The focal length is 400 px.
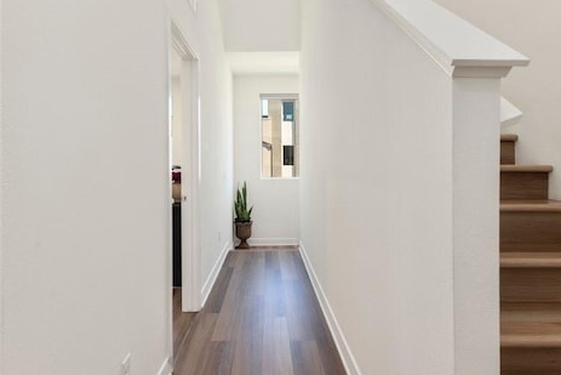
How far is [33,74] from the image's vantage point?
89cm

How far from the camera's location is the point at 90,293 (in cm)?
122

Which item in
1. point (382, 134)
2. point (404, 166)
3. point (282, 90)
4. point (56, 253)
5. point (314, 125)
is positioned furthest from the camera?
point (282, 90)

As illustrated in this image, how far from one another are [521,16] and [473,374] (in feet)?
6.96

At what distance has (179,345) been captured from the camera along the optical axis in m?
2.52

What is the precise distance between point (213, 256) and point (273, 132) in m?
2.56

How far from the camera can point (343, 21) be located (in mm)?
2176

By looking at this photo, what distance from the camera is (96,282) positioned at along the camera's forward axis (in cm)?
126

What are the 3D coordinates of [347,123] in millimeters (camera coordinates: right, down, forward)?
(370, -360, 2195)

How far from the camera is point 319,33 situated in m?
3.05

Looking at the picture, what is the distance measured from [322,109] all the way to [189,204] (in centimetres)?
124

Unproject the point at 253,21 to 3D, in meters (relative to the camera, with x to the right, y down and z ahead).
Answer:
(-0.31, -1.91, 4.43)

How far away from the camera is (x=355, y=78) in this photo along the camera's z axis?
194cm

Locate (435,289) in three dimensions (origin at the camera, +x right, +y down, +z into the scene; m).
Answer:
(0.41, 0.27, 1.07)

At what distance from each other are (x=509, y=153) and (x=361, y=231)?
115 cm

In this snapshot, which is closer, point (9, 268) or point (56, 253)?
point (9, 268)

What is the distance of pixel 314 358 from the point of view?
91.9 inches

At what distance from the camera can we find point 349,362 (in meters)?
2.14

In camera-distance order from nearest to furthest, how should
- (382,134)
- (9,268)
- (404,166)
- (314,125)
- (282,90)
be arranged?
(9,268)
(404,166)
(382,134)
(314,125)
(282,90)

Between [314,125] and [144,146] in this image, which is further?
[314,125]

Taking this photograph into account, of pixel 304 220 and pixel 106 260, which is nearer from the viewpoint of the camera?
pixel 106 260

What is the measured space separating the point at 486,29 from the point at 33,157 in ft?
8.92

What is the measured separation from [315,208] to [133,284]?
7.18 feet
